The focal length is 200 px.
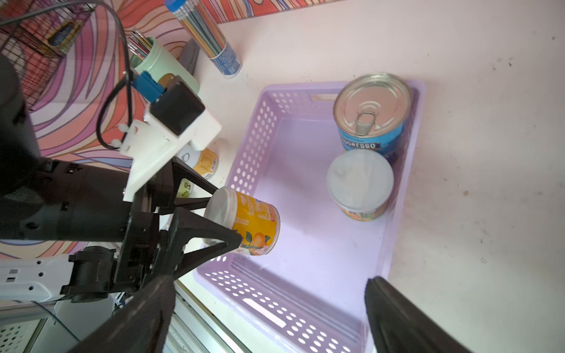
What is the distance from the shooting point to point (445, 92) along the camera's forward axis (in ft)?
1.036

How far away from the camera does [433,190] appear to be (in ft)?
0.918

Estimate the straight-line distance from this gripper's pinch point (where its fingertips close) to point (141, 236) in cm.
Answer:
12.5

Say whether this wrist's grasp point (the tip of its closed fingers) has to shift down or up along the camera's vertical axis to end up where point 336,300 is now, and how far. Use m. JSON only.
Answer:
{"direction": "down", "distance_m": 0.119}

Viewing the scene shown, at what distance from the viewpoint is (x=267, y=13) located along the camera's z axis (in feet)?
2.083

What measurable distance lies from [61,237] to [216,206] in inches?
4.99

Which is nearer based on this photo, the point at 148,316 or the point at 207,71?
the point at 148,316

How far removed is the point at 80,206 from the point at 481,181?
43.9 centimetres

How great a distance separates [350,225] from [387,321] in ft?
0.807

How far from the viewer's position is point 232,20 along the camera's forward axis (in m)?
0.717

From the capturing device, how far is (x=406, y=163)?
0.231 meters

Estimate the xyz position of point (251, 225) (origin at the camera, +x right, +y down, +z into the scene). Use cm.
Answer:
(-2.5, 5.4, 23.1)

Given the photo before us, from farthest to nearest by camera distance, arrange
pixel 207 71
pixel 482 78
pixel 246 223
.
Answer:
1. pixel 207 71
2. pixel 482 78
3. pixel 246 223

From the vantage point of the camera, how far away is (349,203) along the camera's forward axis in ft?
0.800

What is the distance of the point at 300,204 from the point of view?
36.0 cm

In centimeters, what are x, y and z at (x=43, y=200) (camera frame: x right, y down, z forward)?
(-16.6, 1.6, 14.3)

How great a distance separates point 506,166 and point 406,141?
5.20 inches

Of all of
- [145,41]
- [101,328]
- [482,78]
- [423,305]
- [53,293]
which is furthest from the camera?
[145,41]

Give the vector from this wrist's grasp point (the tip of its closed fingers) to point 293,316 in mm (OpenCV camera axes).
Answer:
(29, 141, 194)

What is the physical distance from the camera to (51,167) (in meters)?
0.148

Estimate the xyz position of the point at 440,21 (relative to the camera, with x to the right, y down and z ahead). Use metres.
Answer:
(0.305, -0.260, 0.358)

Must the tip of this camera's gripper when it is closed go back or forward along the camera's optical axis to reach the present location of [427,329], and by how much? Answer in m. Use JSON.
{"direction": "back", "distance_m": 0.032}

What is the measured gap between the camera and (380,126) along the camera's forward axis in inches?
9.14

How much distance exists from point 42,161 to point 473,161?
46.2 cm

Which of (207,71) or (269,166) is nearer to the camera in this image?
(269,166)

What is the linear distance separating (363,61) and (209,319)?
55.7 centimetres
